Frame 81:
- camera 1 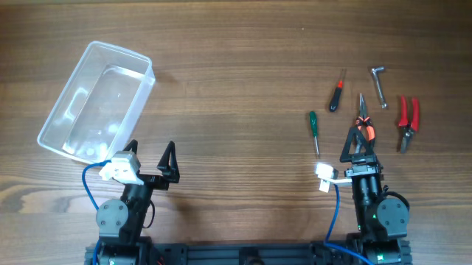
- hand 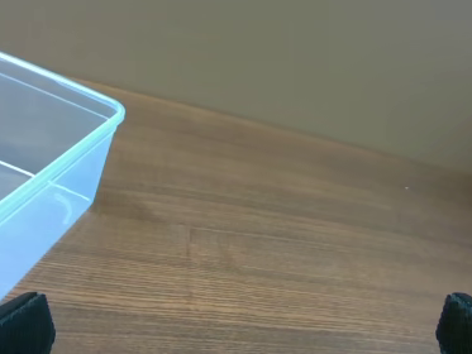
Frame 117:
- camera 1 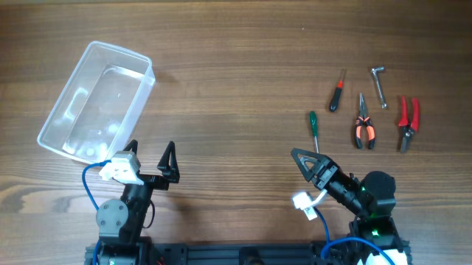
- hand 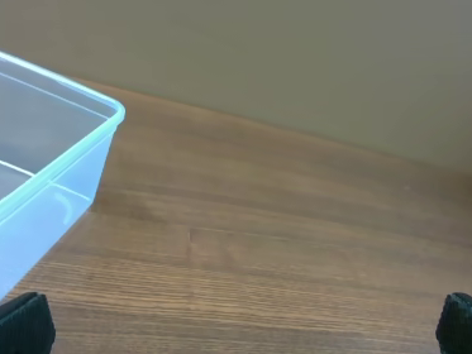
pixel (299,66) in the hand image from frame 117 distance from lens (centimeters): 60.1
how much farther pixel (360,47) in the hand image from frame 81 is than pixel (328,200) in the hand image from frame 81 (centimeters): 8.3
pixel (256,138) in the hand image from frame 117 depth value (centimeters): 59.1
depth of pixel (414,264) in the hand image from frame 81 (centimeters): 45.6
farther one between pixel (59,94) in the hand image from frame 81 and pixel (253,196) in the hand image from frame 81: pixel (253,196) in the hand image from frame 81
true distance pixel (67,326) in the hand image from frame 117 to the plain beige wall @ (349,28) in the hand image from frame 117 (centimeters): 51.4
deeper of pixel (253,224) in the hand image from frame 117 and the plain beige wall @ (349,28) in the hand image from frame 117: plain beige wall @ (349,28) in the hand image from frame 117
